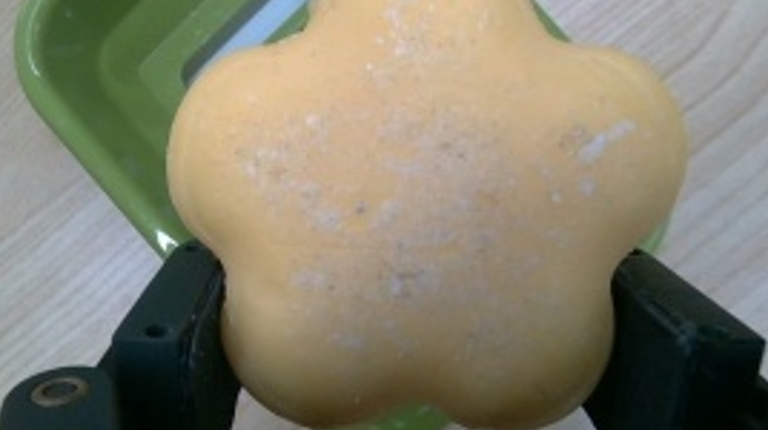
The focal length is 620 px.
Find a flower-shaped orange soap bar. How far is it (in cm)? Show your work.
Pixel: (428, 159)
Endpoints: (223, 61), (608, 350)
Size in pixels = √((608 − 223)² + (350 − 61)²) = 481 px
Actual size ≈ 5.8 cm
Depth = focal length × actual size ÷ size in pixels = 620 × 5.8 ÷ 481 = 7.5 cm
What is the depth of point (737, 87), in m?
0.15
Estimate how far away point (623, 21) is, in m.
0.15
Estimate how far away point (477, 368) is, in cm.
7.4
